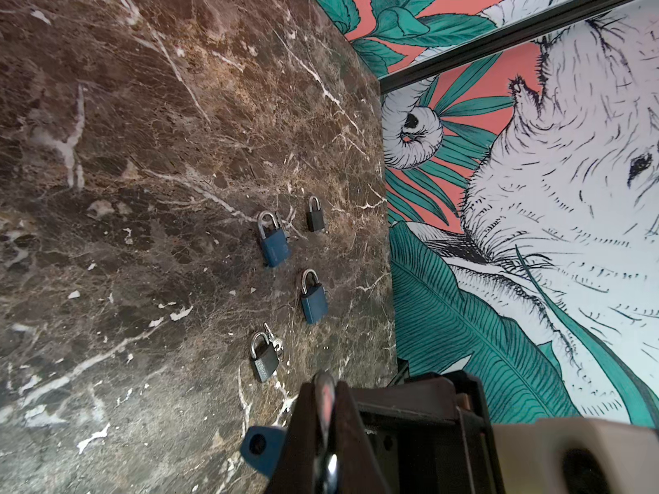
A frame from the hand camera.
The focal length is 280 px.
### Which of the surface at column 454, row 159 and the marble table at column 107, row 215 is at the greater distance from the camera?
the surface at column 454, row 159

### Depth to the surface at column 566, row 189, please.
58.8 cm

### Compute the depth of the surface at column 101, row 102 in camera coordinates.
20.3 cm

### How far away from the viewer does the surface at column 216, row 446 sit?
27.4 cm

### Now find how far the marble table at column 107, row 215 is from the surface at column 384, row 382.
60.4 cm

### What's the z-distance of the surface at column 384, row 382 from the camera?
63.6 cm

